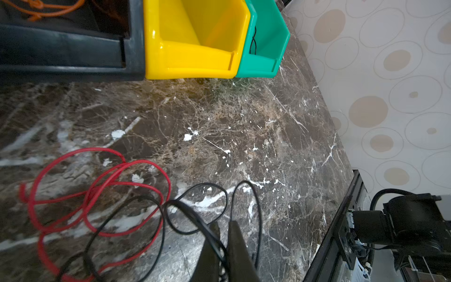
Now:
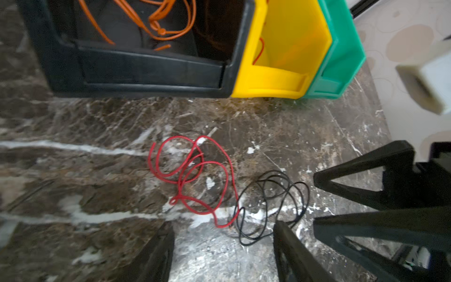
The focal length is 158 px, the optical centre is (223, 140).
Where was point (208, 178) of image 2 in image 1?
[134, 176]
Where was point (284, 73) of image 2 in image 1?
[208, 51]
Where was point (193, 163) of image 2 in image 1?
[110, 161]
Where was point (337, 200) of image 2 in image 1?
[285, 170]
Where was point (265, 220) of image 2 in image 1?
[212, 206]
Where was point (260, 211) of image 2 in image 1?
[205, 197]
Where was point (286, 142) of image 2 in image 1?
[228, 124]
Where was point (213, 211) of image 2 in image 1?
[145, 211]
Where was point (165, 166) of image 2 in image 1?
[65, 172]
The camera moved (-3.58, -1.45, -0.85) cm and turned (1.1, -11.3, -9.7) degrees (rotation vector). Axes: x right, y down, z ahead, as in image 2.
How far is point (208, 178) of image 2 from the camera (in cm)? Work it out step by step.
Same point in image 1: (134, 176)
Lens distortion: small
Corrected for the turn = (134, 176) rotated by (-1.1, 11.3, 9.7) degrees = (167, 164)
Disparity in x = 167 − 208 = -41 px
Pixels from centre = 167 − 223 = -56 px
Depth = (focal length × move right − pixels from centre × move ahead) ÷ disparity = (158 × (-3.58) − (-56) × (-0.85)) ÷ (-41) = (-565.64 − 47.6) ÷ (-41) = -613.24 ÷ (-41) = 15.0 cm
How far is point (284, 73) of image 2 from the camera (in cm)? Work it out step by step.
Same point in image 1: (208, 51)
Lens distortion: small, but non-square pixels can throw off triangulation
Depth ≈ 17.5 cm
